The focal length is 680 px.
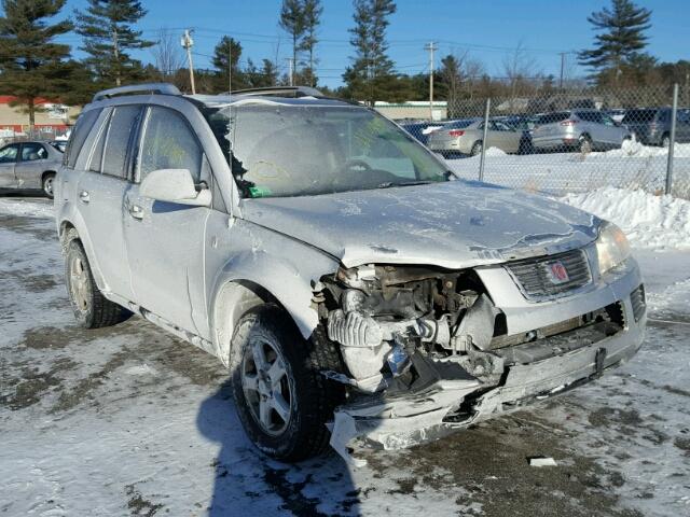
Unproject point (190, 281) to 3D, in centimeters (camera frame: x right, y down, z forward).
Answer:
(-91, 14, 397)

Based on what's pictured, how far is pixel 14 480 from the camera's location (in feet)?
10.9

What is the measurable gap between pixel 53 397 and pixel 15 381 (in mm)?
495

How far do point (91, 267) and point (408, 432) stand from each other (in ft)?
11.5

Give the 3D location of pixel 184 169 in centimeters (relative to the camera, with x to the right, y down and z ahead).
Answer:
(-92, -51, 387)

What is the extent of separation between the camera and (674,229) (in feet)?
28.3

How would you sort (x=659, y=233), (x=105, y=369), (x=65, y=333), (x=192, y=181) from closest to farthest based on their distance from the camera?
(x=192, y=181)
(x=105, y=369)
(x=65, y=333)
(x=659, y=233)

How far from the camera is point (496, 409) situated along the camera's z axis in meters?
3.02

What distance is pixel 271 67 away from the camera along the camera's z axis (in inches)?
1780

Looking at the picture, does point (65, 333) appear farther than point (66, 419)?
Yes

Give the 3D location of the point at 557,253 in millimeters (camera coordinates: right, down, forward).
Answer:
(1025, -23, 3258)

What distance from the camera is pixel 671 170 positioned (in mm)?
9641

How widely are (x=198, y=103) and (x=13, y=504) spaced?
2458 mm

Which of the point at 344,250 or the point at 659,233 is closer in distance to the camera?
the point at 344,250

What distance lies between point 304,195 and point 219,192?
18.9 inches

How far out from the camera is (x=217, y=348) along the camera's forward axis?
3.84 metres

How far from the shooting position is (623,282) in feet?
11.5

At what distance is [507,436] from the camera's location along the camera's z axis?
12.1 ft

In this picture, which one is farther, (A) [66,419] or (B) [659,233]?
(B) [659,233]

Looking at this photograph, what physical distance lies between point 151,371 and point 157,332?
3.19 feet

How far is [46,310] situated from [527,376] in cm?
504

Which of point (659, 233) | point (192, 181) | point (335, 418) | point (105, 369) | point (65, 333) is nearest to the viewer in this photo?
point (335, 418)

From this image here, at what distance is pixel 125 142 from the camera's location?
16.3ft
